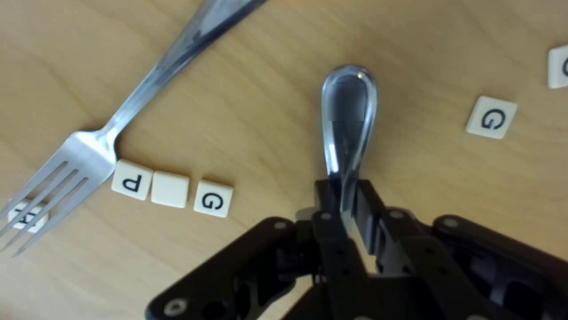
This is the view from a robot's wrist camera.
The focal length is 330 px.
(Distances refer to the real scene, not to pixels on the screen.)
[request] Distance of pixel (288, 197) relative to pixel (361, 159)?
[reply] My estimate is 4.8cm.
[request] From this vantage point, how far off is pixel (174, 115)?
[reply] 16.7cm from the camera.
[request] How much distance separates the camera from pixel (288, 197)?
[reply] Looks like 18.5cm.
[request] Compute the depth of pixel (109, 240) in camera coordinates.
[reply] 19.6cm, roughly.
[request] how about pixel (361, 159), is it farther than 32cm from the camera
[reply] No
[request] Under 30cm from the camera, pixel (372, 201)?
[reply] Yes
